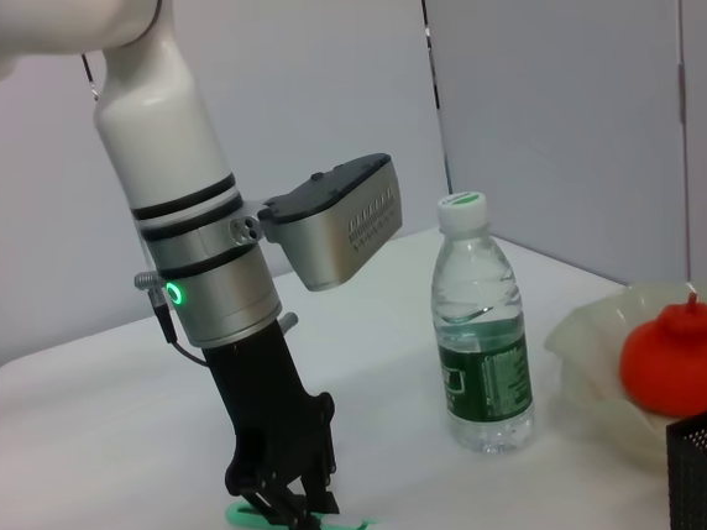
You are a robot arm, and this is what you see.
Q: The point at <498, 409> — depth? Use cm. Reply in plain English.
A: The range from the camera to the point at <498, 409> is 49.5 cm.
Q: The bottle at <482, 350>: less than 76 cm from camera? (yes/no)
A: Yes.
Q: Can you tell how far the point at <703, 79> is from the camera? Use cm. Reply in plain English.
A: The point at <703, 79> sits 57.4 cm from the camera.
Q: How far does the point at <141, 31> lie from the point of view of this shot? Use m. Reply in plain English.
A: The z-distance from the camera to the point at <141, 31> is 0.365 m.
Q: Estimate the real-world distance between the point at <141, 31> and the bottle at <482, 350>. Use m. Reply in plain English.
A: The actual distance between the point at <141, 31> and the bottle at <482, 350> is close to 0.276 m.
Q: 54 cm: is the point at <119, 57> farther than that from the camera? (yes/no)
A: No.
